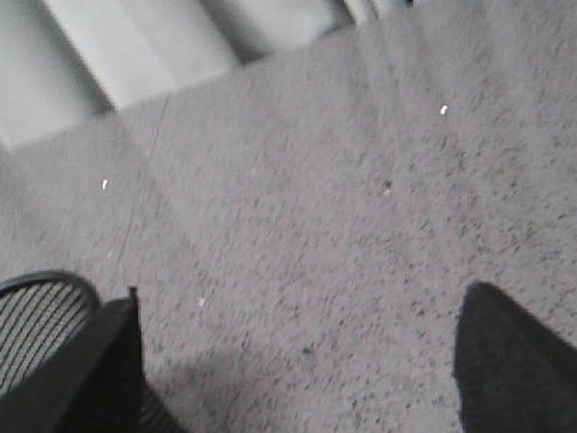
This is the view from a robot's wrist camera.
What's the range from the camera to pixel <371, 210>? A rough figure will do. Say it as you would aloud.
three hundred ninety-four millimetres
How distant is pixel <566, 137> from pixel <423, 119>? A rough figure will do. Say it as you would aloud.
ninety-seven millimetres
Tell me how far into the scene pixel <423, 119> sits, measured from the camera. A rough figure will do. Say it as you would aloud.
four hundred forty-six millimetres
